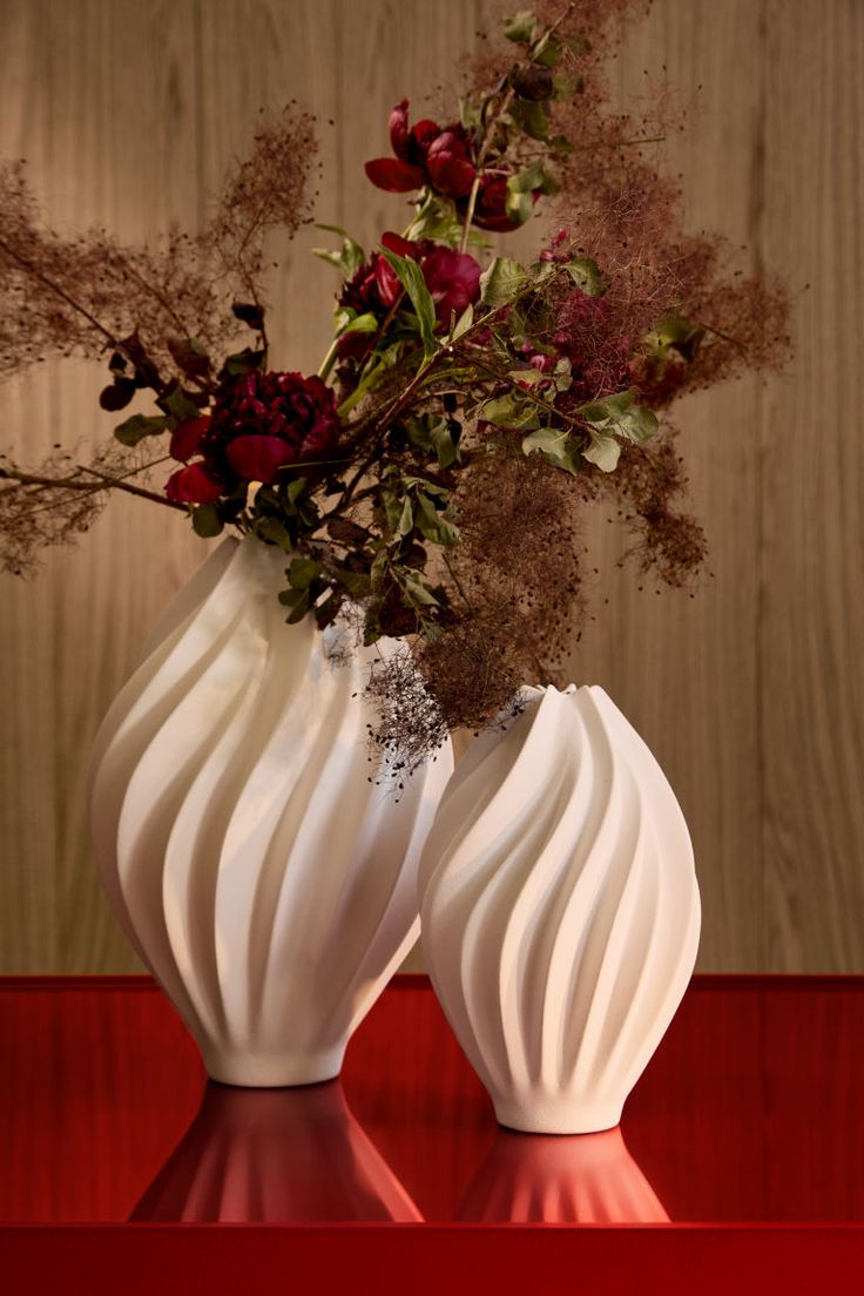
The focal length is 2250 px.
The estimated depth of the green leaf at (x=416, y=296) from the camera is 118cm.
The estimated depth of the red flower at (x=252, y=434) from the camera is 126cm.
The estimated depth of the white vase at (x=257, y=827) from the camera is 126cm.
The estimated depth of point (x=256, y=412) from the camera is 126cm.
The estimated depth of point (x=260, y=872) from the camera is 126cm.
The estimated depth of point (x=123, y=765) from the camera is 127cm.
